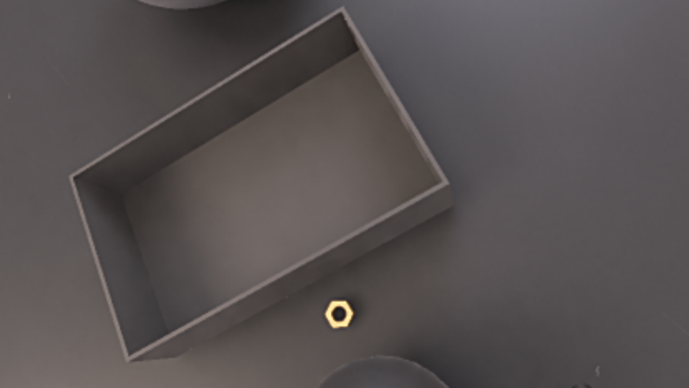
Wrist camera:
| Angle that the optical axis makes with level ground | 70° |
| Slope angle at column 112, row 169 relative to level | 90° |
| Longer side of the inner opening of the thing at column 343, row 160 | 13cm |
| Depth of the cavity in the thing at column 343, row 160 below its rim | 3cm |
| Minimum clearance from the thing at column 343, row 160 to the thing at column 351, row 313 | 1cm |
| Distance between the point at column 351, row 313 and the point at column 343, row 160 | 6cm |
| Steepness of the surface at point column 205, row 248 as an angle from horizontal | 0° |
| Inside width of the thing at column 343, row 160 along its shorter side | 8cm |
